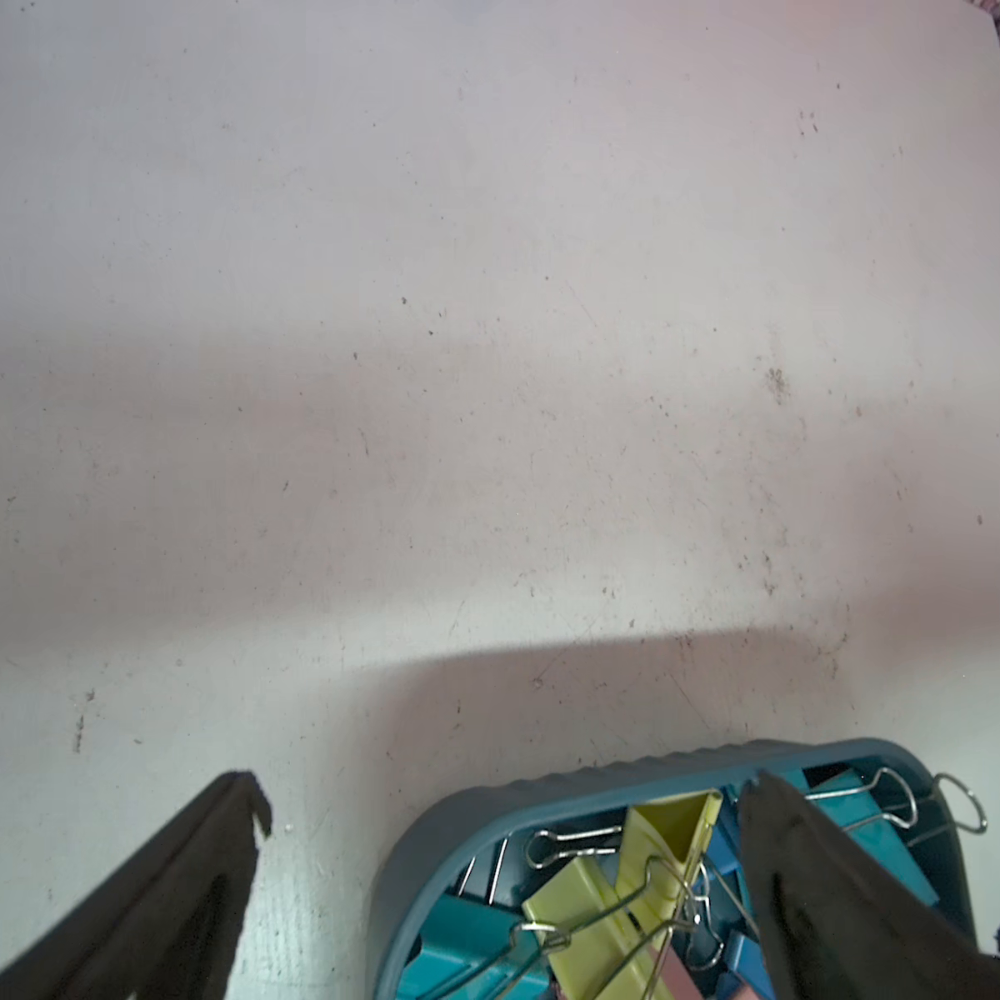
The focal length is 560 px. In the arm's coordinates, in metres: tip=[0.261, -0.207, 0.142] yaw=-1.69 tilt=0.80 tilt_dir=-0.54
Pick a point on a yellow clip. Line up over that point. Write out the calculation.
Yellow clip: pixel (672, 824)
Spot straight below the gripper: (360, 714)
Gap right in the image ~ 0.102 m
Gap up in the image ~ -0.033 m
Image right, in the arm's axes = (cos(yaw), sin(yaw)) = (cos(-1.69), sin(-1.69)) = (-0.119, -0.993)
Image up, in the arm's axes = (-sin(yaw), cos(yaw)) = (0.993, -0.119)
Move = gap right * image right + gap up * image up = 0.102 * (-0.119, -0.993) + (-0.033) * (0.993, -0.119) = (-0.045, -0.097) m
Goal = tip + move = (0.261, -0.207) + (-0.045, -0.097) = (0.216, -0.304) m
Distance to move = sqrt((-0.045)**2 + (-0.097)**2) = 0.107 m
Lined up to begin with (within 0.02 m)? 0.107 >= 0.02, so no
